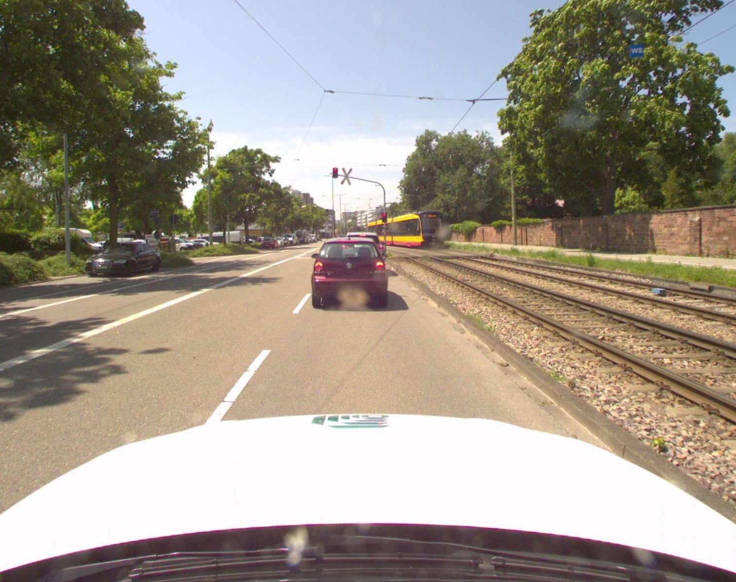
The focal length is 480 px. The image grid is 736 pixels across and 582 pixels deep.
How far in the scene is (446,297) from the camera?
36.6 feet

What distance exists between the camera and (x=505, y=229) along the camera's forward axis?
153 feet

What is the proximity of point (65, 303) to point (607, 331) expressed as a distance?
1178 centimetres

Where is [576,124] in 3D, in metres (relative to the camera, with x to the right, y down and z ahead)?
(10.71, -8.53, 24.37)

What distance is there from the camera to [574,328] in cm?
811

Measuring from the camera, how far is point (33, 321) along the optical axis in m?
8.83

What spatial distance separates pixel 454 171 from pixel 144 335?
68.4 meters

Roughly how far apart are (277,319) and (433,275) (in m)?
10.3

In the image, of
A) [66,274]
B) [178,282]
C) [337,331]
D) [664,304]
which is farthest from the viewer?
[66,274]

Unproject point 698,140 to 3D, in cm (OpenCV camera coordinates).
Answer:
(1734, -788, 2530)

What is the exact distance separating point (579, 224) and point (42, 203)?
3554 centimetres

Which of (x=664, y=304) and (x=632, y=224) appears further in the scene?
(x=632, y=224)

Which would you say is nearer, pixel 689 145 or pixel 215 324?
pixel 215 324

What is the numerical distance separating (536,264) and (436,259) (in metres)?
7.99

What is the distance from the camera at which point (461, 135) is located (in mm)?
74016

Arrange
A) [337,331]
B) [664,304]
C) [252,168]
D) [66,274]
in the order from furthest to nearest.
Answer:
[252,168] → [66,274] → [664,304] → [337,331]

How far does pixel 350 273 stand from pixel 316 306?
1.07 meters

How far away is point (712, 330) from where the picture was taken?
766 cm

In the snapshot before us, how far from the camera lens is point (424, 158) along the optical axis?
75.7m

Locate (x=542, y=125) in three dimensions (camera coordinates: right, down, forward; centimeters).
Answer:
(984, -932, 2667)

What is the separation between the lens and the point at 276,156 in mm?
55871

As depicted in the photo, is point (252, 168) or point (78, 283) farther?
point (252, 168)

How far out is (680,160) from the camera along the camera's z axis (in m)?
26.0
